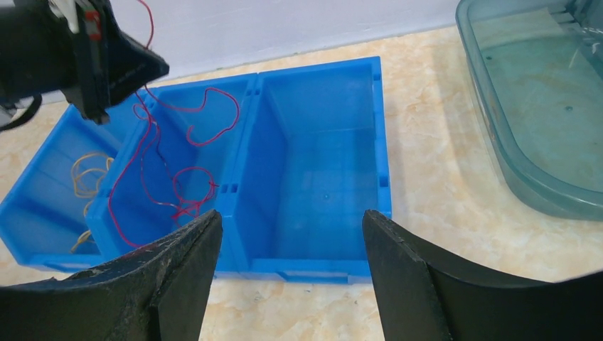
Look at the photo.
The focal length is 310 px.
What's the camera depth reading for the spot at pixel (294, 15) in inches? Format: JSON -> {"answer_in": 22.0}
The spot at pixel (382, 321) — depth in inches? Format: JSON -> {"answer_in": 4.7}
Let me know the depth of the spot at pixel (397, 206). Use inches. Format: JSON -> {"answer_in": 14.6}
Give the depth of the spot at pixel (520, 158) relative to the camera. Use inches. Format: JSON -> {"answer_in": 10.9}
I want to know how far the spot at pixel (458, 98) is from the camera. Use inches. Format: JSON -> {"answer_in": 17.3}
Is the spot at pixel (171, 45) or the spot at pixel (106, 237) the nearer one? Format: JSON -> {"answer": "spot at pixel (106, 237)"}
